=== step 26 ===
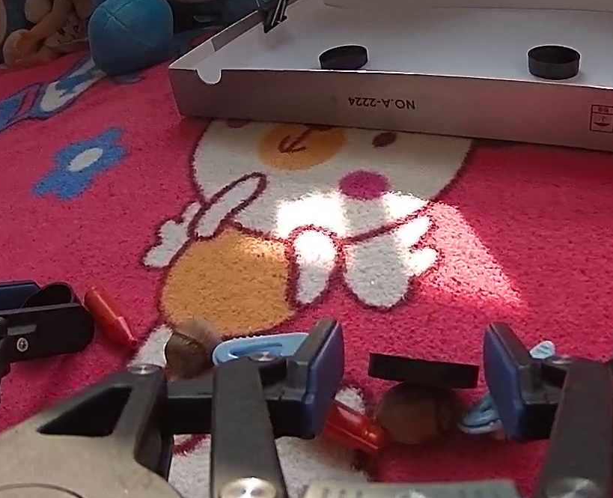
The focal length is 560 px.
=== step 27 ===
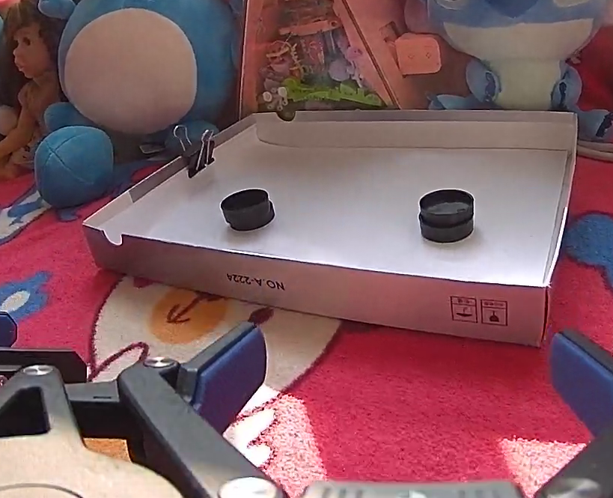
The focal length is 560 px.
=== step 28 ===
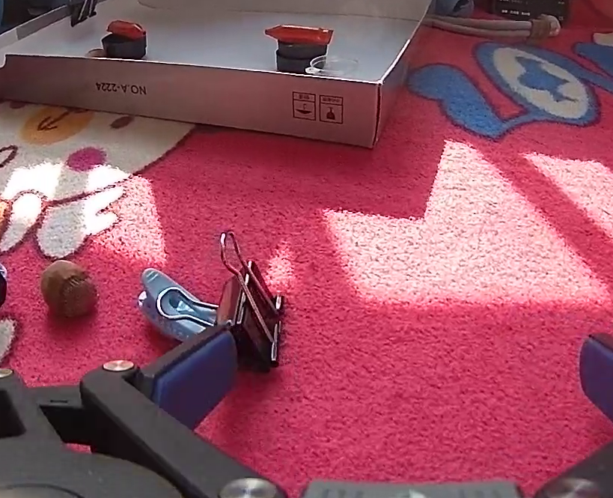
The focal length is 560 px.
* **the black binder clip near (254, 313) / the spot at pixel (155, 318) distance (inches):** 1.6
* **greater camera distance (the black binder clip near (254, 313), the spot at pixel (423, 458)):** black binder clip near (254, 313)
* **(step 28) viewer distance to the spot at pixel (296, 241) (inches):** 8.8
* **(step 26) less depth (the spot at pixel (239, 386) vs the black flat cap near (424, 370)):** spot at pixel (239, 386)
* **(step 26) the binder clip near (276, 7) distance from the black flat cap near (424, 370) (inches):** 14.0
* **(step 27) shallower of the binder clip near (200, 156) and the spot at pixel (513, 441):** spot at pixel (513, 441)
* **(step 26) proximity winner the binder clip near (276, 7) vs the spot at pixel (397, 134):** spot at pixel (397, 134)
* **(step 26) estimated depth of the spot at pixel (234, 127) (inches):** 13.3
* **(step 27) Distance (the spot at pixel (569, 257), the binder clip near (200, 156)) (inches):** 11.9
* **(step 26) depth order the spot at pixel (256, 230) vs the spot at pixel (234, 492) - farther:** spot at pixel (256, 230)
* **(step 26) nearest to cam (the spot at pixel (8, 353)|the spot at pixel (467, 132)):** spot at pixel (8, 353)
